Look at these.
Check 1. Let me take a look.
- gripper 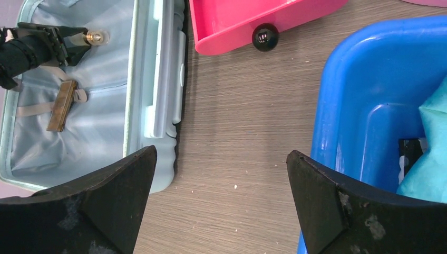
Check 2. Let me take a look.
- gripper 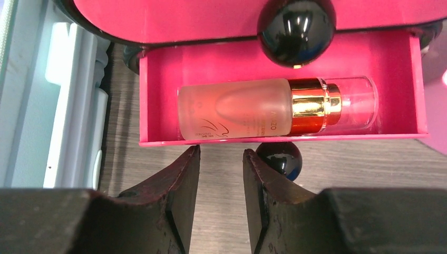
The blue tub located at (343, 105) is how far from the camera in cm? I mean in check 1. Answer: around 18.8 cm
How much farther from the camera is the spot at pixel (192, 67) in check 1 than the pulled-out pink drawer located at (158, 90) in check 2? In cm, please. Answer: 25.2 cm
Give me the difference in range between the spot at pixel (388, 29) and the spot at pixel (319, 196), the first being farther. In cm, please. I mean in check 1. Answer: around 6.4 cm
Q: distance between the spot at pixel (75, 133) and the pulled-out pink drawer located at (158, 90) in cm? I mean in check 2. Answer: around 7.2 cm
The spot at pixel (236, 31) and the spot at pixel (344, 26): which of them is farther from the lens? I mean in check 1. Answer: the spot at pixel (344, 26)
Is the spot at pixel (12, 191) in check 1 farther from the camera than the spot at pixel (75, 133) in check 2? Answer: yes
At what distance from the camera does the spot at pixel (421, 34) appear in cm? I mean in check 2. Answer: around 12.8 cm
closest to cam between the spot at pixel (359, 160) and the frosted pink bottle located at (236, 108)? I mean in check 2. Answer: the frosted pink bottle located at (236, 108)
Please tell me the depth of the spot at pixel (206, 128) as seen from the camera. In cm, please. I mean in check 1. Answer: around 38.1 cm
